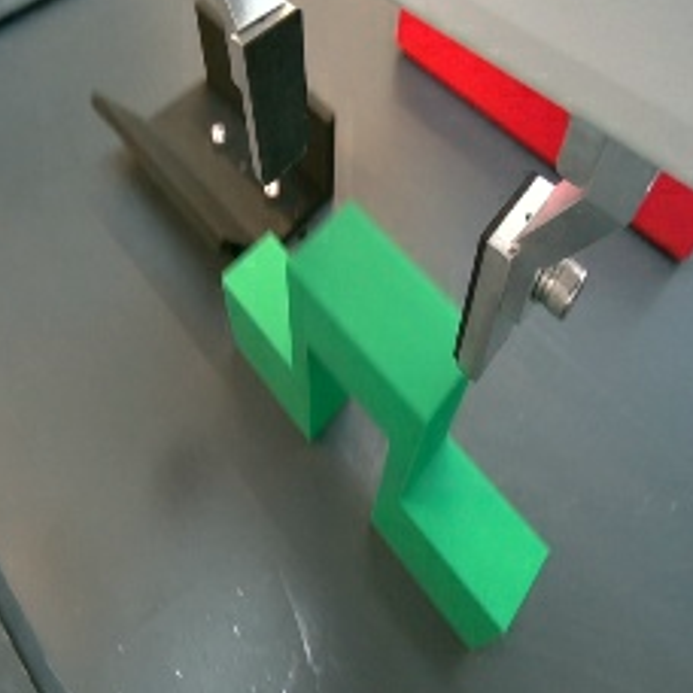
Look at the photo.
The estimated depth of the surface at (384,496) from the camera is 19.2 centimetres.
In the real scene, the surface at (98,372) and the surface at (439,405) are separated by 19.0 centimetres, point to point.
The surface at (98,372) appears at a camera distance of 24.6 centimetres.
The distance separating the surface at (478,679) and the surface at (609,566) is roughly 7.5 centimetres.
